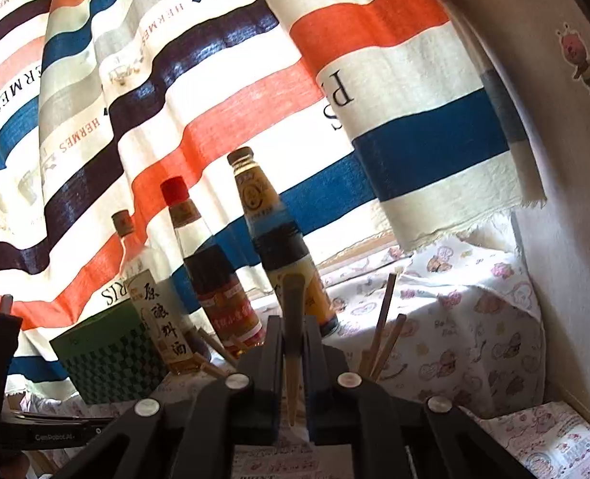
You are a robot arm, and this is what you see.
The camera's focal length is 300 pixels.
From the lens, the striped curtain near (x=246, y=68) is about 33 cm away.
The z-distance from the camera to the wooden chopstick near (x=292, y=356) is 10 cm.
The distance from the camera to the spot at pixel (x=83, y=305) is 44 cm.
The distance between the lens and the spot at pixel (x=438, y=71) is 22 cm.
From the viewpoint of this photo, the spot at pixel (x=322, y=358) is 9 cm away.
Weighing the spot at pixel (x=97, y=89) against the spot at pixel (x=380, y=39) for camera distance, the nearer is the spot at pixel (x=380, y=39).
The picture puts the spot at pixel (x=164, y=82) at a depth of 34 cm.
